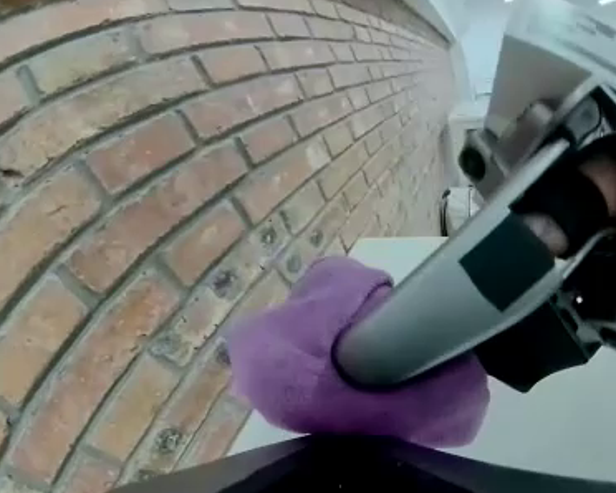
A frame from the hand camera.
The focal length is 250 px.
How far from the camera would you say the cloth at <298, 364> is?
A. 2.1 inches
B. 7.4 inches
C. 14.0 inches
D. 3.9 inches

D. 3.9 inches

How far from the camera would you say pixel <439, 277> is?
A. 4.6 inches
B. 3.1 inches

B. 3.1 inches

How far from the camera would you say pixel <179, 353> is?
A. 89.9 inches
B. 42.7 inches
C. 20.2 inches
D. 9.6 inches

D. 9.6 inches

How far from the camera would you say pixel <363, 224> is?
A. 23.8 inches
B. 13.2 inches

A. 23.8 inches

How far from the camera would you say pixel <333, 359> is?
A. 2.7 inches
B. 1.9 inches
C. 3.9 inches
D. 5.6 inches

C. 3.9 inches

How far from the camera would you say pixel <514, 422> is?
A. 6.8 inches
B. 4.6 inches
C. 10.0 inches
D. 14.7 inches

A. 6.8 inches

